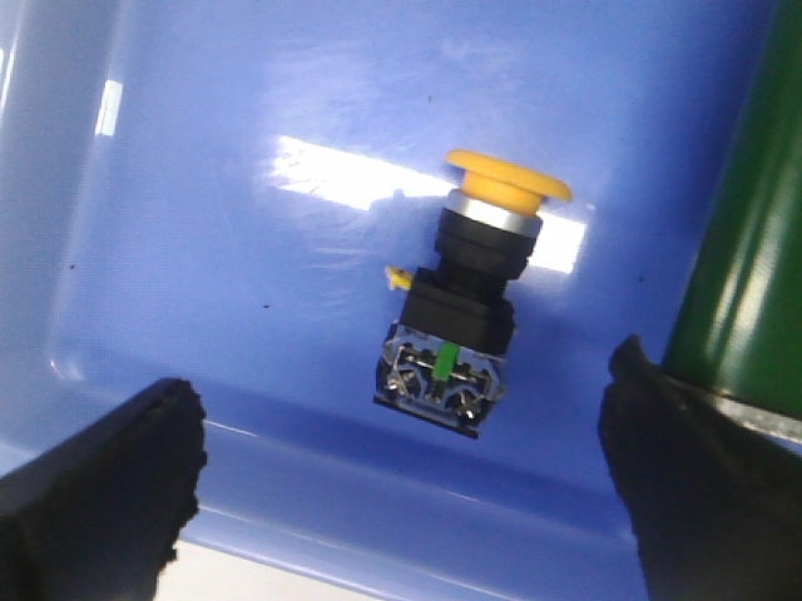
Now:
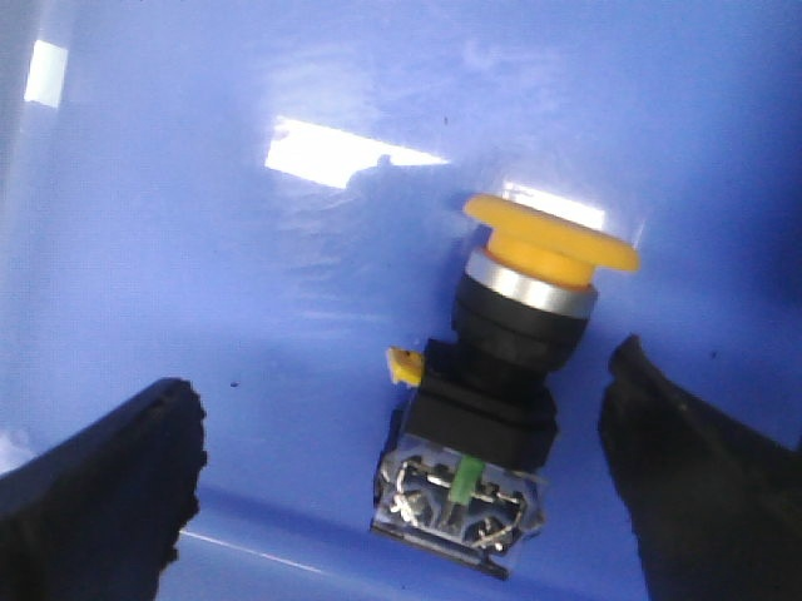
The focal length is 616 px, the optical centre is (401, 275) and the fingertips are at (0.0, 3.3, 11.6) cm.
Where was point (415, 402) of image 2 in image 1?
[407, 301]
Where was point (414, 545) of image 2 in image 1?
[407, 413]
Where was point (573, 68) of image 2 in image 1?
[527, 57]
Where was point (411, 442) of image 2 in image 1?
[404, 332]
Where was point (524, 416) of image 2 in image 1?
[490, 311]
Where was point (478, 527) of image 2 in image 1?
[455, 398]
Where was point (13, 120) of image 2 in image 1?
[83, 153]
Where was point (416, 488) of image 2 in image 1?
[408, 368]
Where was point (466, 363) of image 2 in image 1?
[446, 276]
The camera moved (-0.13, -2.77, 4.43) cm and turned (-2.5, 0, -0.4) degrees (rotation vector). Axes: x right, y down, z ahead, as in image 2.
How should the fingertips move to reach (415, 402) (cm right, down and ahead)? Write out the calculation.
In image 1: (407, 301)
Lens distortion: small
Without the rotation = (407, 301) rotated by (2.5, 0, 0.4) degrees = (407, 274)
Parallax in y = 274 - 402 = -128 px
Pixels from centre = 274 - 275 = -1 px
Depth = (focal length · move down - pixels from centre · move ahead) / parallax = (616 · (-2.77) - (-1) · 4.43) / (-128) = (-1706.32 - (-4.43)) / (-128) = -1701.89 / (-128) = 13.3 cm
Right of the camera = (x - centre x) · depth / focal length = (415 - 401) · 13.3 / 616 = 0.3 cm
Down from the camera = (y - centre y) · depth / focal length = (402 - 275) · 13.3 / 616 = 2.7 cm
From the fingertips = (right, down, depth) - fingertips = (0.3, 2.7, 13.3) - (0.0, 3.3, 11.6) = (0.3, -0.6, 1.7) cm
Would the fingertips close on that exact spot? no
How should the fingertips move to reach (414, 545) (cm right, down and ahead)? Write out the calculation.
In image 1: (407, 413)
Lens distortion: small
Without the rotation = (407, 413) rotated by (2.5, 0, 0.4) degrees = (406, 385)
Parallax in y = 385 - 545 = -160 px
Pixels from centre = 385 - 275 = 110 px
Depth = (focal length · move down - pixels from centre · move ahead) / parallax = (616 · (-2.77) - 110 · 4.43) / (-160) = (-1706.32 - 487.3) / (-160) = -2193.62 / (-160) = 13.7 cm
Right of the camera = (x - centre x) · depth / focal length = (414 - 401) · 13.7 / 616 = 0.3 cm
Down from the camera = (y - centre y) · depth / focal length = (545 - 275) · 13.7 / 616 = 6.0 cm
From the fingertips = (right, down, depth) - fingertips = (0.3, 6.0, 13.7) - (0.0, 3.3, 11.6) = (0.3, 2.7, 2.1) cm
Would the fingertips close on that exact spot? no
